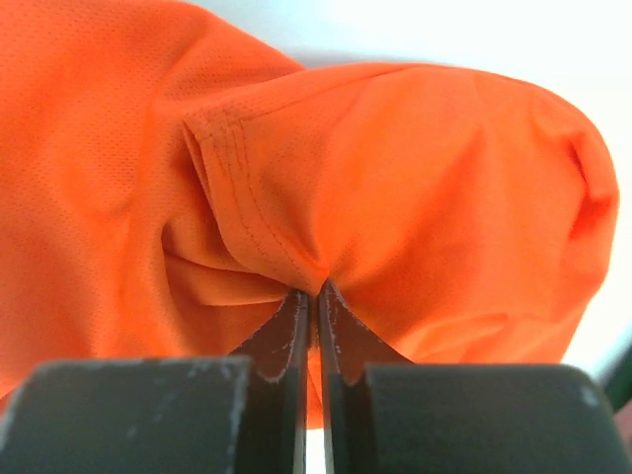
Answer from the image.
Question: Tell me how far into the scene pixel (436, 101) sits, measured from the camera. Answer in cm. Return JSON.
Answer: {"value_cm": 14.9}

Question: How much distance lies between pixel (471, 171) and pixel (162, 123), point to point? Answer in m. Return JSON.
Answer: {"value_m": 0.119}

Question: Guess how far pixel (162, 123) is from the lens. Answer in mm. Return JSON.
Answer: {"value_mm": 121}

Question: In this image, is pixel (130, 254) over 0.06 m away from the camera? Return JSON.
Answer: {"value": true}

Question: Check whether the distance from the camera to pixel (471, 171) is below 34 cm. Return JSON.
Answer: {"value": true}

